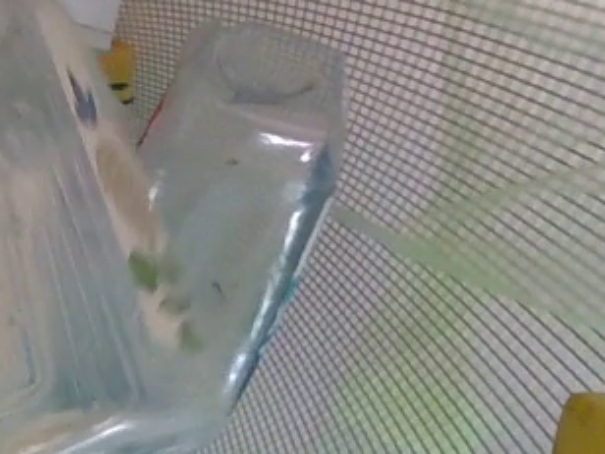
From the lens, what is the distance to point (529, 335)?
0.178 m

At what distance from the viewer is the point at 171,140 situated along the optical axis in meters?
0.191

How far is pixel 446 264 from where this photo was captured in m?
0.195

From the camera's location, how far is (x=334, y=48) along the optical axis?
18.9 cm

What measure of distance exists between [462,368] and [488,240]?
0.103 feet

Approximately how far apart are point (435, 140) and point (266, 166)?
1.58 inches

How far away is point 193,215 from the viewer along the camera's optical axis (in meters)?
0.191

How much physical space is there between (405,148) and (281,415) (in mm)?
90

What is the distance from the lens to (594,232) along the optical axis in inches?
6.45

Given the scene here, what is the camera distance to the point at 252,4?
7.40 inches

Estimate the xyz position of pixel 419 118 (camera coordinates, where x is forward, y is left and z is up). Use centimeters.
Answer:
(18.7, -2.7, 2.6)

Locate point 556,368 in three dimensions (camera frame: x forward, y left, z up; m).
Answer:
(0.173, -0.052, -0.029)

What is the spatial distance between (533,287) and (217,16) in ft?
0.326

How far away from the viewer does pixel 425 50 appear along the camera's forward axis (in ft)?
0.577

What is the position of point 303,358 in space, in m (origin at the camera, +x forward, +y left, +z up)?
(0.231, 0.000, -0.038)

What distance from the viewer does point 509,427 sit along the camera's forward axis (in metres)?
0.182
